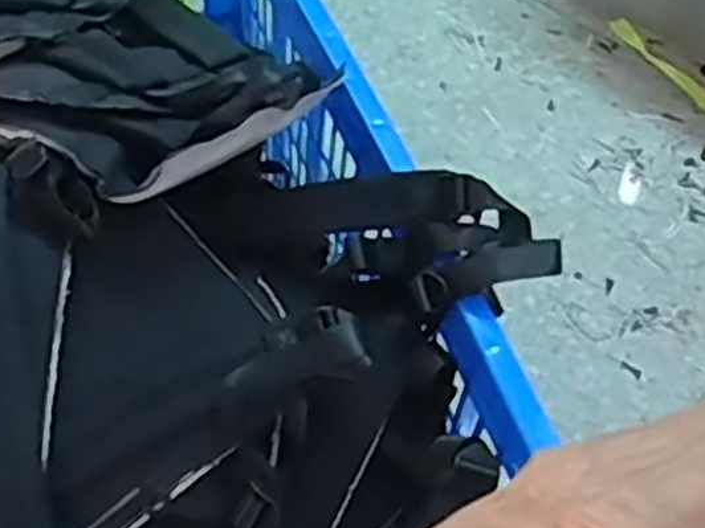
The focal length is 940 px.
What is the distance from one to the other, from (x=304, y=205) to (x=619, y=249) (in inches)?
25.89

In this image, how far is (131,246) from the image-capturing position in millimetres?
700

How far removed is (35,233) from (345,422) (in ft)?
0.871

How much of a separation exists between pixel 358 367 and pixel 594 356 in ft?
2.011

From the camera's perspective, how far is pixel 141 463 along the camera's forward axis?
0.613 metres

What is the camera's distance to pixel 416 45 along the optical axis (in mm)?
1571

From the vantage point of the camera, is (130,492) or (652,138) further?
(652,138)

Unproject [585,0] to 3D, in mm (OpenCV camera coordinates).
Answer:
(443, -503, 1798)

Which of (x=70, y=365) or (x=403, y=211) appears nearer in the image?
(x=70, y=365)

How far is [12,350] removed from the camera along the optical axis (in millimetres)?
621

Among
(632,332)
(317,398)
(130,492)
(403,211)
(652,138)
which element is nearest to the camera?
(130,492)

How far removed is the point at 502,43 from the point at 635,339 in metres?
0.601

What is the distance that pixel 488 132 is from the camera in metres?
1.441

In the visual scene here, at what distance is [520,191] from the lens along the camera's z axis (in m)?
1.390

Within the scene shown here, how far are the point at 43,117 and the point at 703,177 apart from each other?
3.357 ft

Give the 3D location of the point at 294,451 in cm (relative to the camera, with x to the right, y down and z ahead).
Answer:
(-4.2, 13.8, 68.8)

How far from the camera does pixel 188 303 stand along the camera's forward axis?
686mm

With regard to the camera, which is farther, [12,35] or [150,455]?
[12,35]

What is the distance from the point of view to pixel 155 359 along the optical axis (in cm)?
64.7

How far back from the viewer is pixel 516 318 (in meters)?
1.239

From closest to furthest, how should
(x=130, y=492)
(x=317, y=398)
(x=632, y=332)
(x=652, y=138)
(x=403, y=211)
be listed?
(x=130, y=492) < (x=317, y=398) < (x=403, y=211) < (x=632, y=332) < (x=652, y=138)

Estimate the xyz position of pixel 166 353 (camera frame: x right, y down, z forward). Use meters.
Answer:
(-0.129, 0.063, 0.650)

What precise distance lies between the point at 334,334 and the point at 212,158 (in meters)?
0.158
